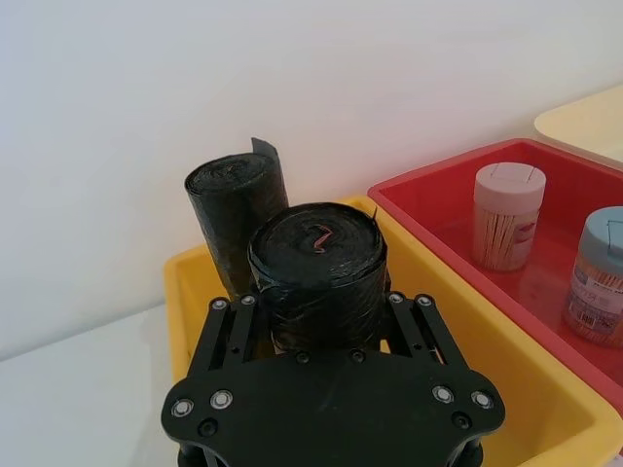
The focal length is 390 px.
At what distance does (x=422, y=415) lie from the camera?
0.095m

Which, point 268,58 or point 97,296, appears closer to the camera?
point 268,58

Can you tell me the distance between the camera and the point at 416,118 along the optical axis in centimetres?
38.7

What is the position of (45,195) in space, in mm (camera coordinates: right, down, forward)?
(-211, -34, 301)

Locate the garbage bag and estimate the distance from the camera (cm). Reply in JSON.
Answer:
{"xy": [317, 264], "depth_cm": 12.8}

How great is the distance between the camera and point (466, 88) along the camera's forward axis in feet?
1.281

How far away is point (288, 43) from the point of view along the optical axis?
0.312m

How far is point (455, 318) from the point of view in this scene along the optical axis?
0.239 m

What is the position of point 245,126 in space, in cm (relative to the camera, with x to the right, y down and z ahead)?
(-5.7, -9.6, 33.2)

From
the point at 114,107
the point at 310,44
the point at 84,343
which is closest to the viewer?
the point at 114,107

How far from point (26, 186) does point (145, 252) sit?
0.342ft

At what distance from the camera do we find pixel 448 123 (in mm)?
403

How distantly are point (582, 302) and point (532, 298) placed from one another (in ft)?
0.163

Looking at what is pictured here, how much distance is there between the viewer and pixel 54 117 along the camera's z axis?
0.279m

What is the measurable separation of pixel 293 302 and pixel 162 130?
0.242m

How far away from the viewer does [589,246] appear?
9.21 inches

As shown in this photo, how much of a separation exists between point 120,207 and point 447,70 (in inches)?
13.00

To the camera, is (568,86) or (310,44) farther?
(568,86)
